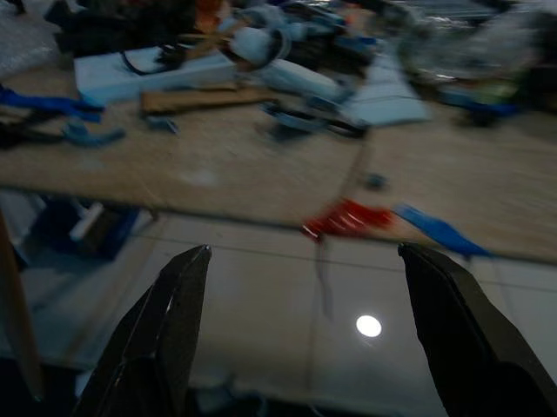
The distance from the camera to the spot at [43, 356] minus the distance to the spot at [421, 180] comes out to 55 cm.
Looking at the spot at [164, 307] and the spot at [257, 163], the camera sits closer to the spot at [164, 307].
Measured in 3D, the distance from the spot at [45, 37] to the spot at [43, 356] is 73 cm.
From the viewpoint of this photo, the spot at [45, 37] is 48 cm away.
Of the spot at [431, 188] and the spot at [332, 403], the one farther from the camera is the spot at [332, 403].
